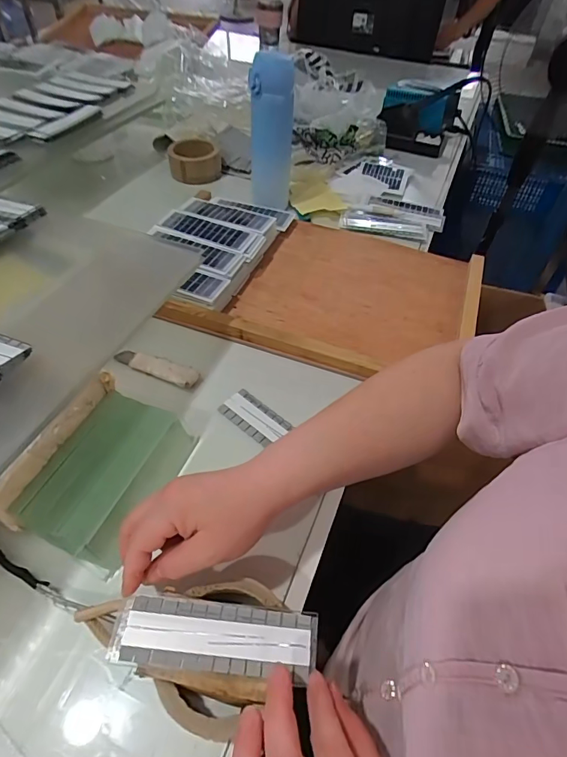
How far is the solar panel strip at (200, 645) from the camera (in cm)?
29.9
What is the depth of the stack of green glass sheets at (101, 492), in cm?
39.5
